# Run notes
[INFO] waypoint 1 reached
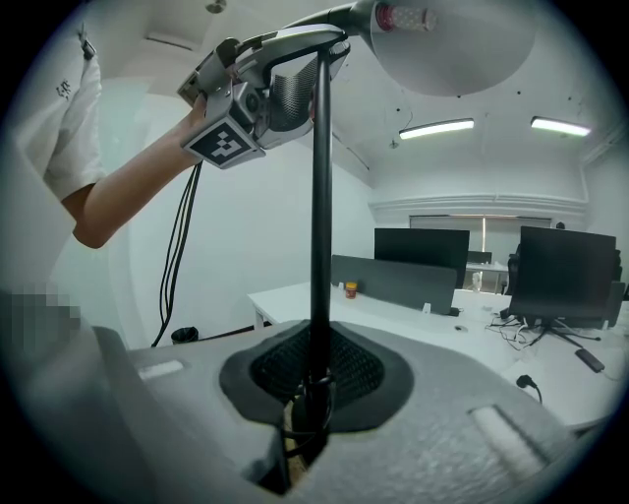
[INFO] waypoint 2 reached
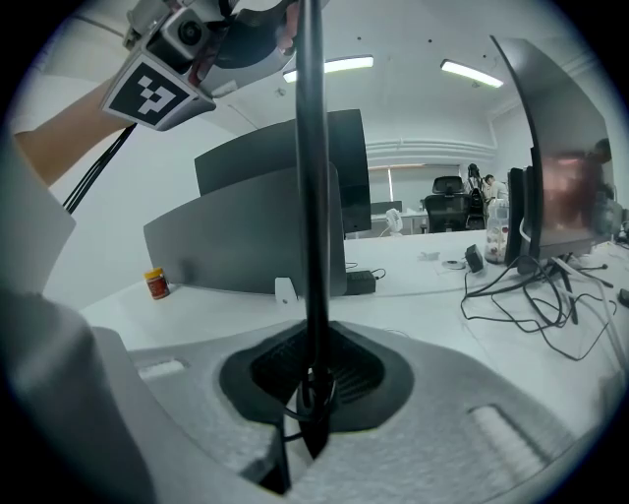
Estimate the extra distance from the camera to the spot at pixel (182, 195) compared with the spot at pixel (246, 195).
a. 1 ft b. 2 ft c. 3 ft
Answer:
c
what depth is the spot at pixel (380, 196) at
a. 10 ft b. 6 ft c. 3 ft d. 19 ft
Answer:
a
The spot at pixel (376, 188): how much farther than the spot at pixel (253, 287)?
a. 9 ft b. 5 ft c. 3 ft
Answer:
a
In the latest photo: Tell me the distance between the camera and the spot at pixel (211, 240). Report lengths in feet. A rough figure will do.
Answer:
1 ft
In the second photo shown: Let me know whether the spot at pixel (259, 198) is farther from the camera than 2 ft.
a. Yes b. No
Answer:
b
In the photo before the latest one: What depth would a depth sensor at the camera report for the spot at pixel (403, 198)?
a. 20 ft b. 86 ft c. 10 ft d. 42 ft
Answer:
c
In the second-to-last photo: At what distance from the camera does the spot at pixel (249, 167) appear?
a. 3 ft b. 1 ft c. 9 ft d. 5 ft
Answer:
d
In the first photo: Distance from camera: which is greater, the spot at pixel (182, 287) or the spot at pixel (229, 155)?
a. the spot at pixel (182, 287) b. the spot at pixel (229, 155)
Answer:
a
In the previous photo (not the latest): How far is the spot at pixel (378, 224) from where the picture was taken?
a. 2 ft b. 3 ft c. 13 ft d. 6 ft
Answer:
c
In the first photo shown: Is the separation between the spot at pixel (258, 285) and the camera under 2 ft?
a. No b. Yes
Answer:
a
